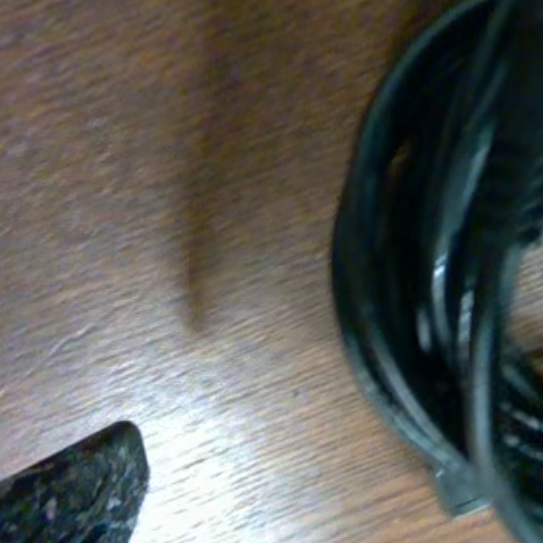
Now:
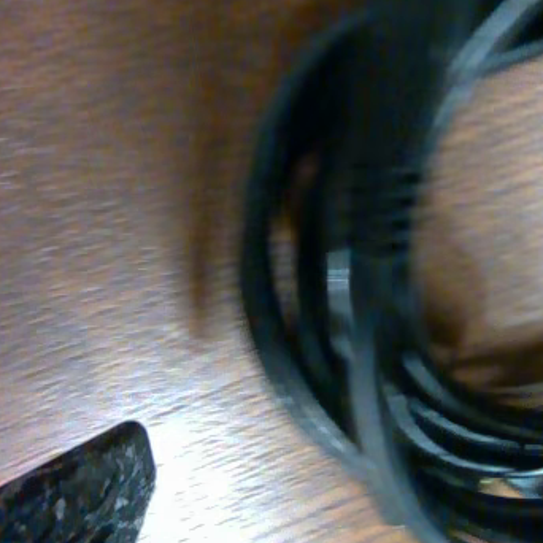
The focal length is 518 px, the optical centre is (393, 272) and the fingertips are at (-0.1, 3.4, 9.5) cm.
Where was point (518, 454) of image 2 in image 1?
out of view
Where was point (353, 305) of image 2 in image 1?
[445, 292]
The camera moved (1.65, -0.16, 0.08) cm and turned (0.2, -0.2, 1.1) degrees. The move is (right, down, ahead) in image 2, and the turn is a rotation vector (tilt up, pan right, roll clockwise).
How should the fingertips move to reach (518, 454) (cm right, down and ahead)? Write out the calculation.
In image 1: out of view, so can't triangulate
Depth ~ 11.8 cm
Right of the camera = (x - centre x) * depth / focal length = (518 - 393) * 11.8 / 518 = 2.8 cm
Down from the camera = (y - centre y) * depth / focal length = (454 - 272) * 11.8 / 518 = 4.1 cm
From the fingertips = (right, down, depth) - fingertips = (2.8, 4.1, 11.8) - (-0.1, 3.4, 9.5) = (2.9, 0.7, 2.3) cm
Between the fingers? no
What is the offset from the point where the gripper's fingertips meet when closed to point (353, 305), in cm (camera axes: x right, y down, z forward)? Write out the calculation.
In image 1: (445, 292)
Lens distortion: small
With the camera's turn undone = (445, 292) rotated by (-0.2, 0.2, -1.1) degrees = (447, 293)
Disparity in x = 447 - 353 = 94 px
Pixels from centre = 447 - 393 = 54 px
Depth = (focal length * move right - pixels from centre * move ahead) / disparity = (518 * 1.65 - 54 * 0.08) / 94 = (854.7 - 4.32) / 94 = 850.38 / 94 = 9.0 cm
Right of the camera = (x - centre x) * depth / focal length = (353 - 393) * 9.0 / 518 = -0.7 cm
Down from the camera = (y - centre y) * depth / focal length = (305 - 272) * 9.0 / 518 = 0.6 cm
From the fingertips = (right, down, depth) - fingertips = (-0.7, 0.6, 9.0) - (-0.1, 3.4, 9.5) = (-0.6, -2.8, -0.5) cm
Between the fingers? no
